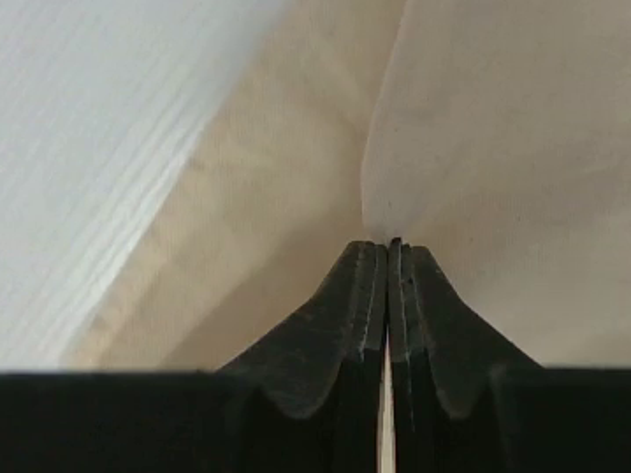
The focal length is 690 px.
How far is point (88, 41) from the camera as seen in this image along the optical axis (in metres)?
0.18

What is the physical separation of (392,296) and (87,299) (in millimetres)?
118

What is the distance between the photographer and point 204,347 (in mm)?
206

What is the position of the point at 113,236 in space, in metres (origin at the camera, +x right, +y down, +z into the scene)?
(-0.055, -0.001, 0.199)

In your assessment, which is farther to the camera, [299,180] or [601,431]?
[299,180]

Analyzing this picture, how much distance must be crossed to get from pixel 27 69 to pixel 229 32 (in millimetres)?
53

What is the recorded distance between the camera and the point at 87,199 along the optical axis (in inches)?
7.67

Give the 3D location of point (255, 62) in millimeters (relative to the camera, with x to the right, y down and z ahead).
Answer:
(-15, -46, 180)

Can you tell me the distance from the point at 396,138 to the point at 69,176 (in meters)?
0.09

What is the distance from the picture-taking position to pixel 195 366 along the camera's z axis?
207mm

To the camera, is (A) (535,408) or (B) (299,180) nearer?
(A) (535,408)

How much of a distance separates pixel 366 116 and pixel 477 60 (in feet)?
0.11

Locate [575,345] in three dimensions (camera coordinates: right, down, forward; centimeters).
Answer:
(7.5, 3.1, 19.5)

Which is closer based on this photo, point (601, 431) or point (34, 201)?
point (601, 431)

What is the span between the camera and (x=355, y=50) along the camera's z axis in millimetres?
178

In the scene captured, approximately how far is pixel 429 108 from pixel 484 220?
33 mm

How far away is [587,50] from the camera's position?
0.17 metres

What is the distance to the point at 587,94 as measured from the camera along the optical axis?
177 millimetres

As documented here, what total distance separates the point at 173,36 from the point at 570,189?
113 millimetres

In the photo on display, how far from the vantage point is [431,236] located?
0.584ft

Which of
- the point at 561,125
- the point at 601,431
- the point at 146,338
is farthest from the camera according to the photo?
the point at 146,338

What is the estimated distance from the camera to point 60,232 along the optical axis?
0.650 feet

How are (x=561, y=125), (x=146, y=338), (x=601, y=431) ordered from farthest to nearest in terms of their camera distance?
(x=146, y=338)
(x=561, y=125)
(x=601, y=431)
